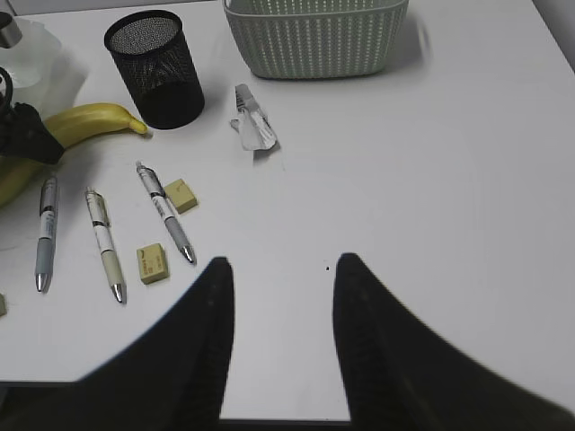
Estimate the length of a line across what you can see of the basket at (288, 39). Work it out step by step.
Real size ≈ 17.3 cm
Opposite edges: (235, 39), (394, 39)
Size in the image = 394 - 235 = 159 px
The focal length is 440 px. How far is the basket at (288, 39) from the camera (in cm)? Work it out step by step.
Depth = focal length * real size / size in the image = 440 * 17.3 / 159 = 47.9 cm
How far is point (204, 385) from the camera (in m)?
0.079
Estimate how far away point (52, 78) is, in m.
0.574
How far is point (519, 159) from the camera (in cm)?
41.1
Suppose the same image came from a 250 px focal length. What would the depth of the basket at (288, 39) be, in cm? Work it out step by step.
Depth = focal length * real size / size in the image = 250 * 17.3 / 159 = 27.2 cm
